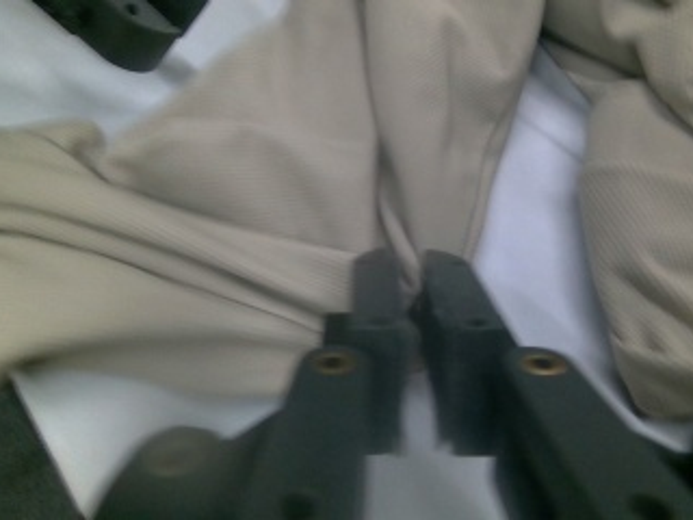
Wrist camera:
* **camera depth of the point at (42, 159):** 4.0 in
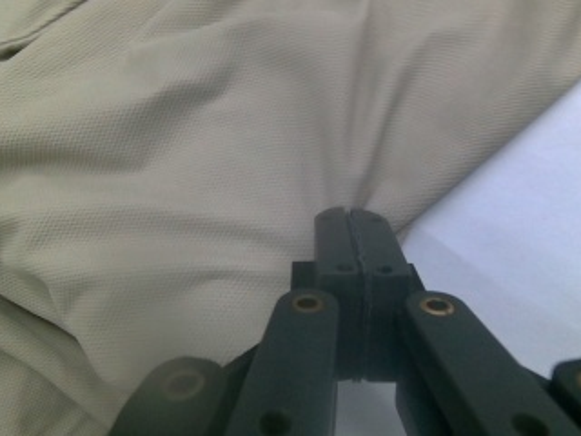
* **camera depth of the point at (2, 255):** 4.4 in
